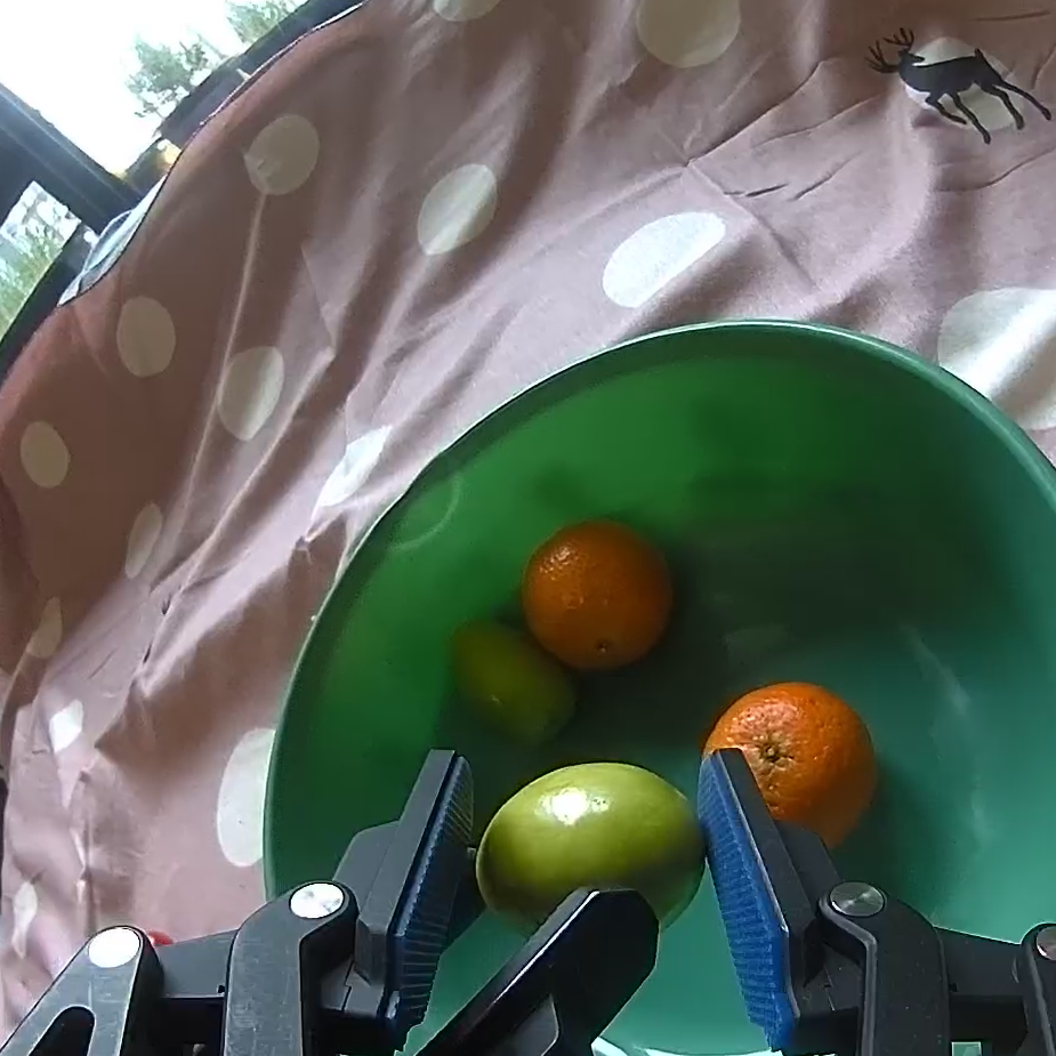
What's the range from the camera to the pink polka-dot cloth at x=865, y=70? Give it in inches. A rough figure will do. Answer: 11 in.
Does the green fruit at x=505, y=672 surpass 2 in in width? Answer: No.
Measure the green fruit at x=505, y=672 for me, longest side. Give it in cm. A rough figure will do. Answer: 5 cm.
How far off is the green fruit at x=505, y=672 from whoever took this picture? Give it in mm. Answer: 216 mm.
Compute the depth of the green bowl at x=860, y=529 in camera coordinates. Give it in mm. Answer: 189 mm.
